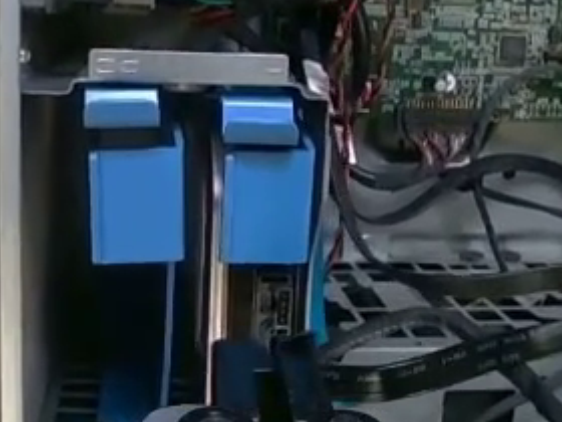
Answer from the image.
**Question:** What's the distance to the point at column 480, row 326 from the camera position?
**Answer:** 28.7 cm.

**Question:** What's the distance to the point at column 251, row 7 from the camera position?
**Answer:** 25.1 cm.

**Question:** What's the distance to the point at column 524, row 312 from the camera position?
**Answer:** 30.4 cm.

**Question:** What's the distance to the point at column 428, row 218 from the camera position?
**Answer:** 35.6 cm.

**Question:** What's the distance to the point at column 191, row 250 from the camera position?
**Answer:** 20.0 cm.

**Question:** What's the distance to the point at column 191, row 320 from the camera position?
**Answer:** 21.3 cm.

